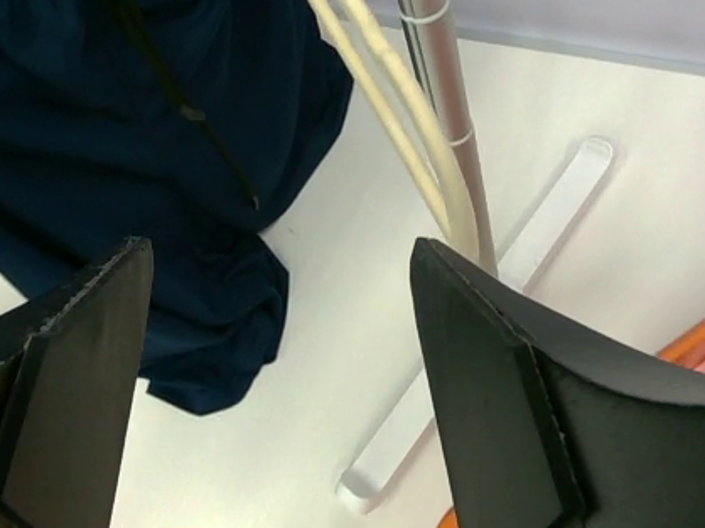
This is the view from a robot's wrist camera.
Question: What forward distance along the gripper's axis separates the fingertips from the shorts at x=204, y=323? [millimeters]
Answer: approx. 160 mm

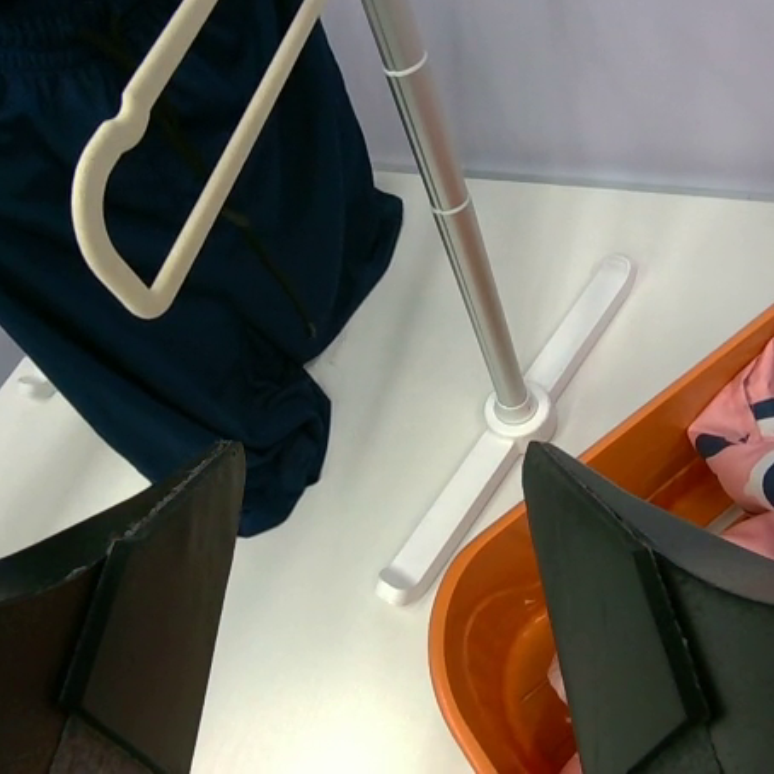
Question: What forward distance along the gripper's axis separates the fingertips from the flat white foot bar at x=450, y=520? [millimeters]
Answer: approx. 167 mm

